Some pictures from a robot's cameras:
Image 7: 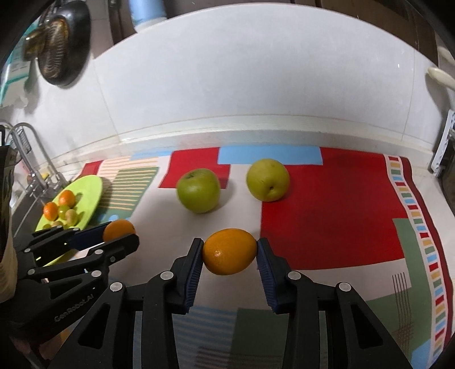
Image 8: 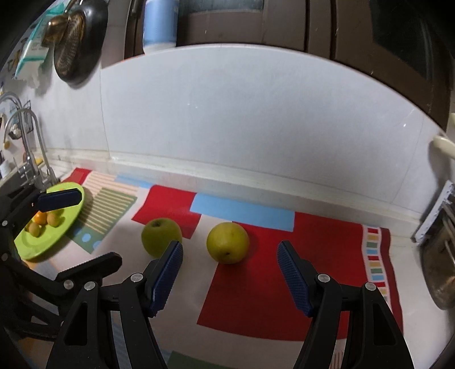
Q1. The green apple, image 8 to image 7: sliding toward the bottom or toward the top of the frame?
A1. toward the top

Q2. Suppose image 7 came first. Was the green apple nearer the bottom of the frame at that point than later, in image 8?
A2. no

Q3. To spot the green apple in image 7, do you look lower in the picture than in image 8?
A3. no

